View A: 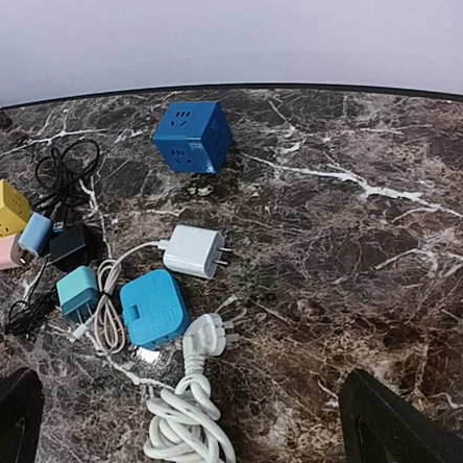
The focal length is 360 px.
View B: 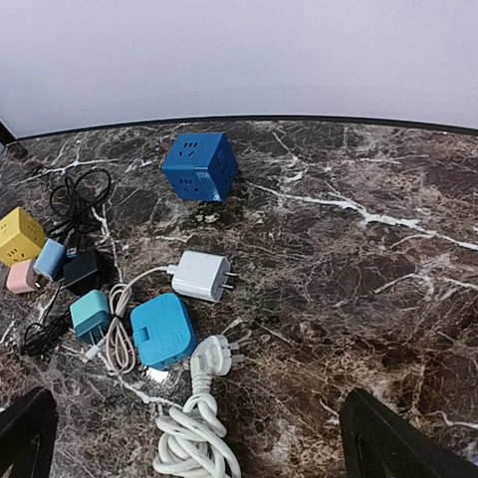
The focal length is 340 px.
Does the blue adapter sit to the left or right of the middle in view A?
left
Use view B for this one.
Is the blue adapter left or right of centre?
left
